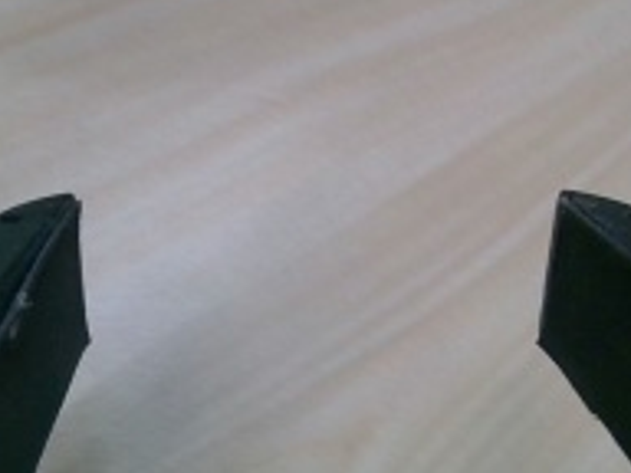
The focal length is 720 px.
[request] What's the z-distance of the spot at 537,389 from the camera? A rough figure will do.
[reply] Maybe 167 millimetres.
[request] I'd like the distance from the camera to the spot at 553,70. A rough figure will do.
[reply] Roughly 221 millimetres from the viewpoint.
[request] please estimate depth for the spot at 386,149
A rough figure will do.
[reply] Approximately 186 millimetres.
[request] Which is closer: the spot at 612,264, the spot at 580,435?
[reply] The spot at 612,264 is nearer.
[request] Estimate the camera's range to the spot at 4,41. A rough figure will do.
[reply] 164 millimetres or so.
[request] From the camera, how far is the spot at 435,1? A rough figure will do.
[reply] I'd say 219 millimetres.
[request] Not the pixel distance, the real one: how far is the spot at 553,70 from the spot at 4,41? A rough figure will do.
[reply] About 157 millimetres, straight-line.
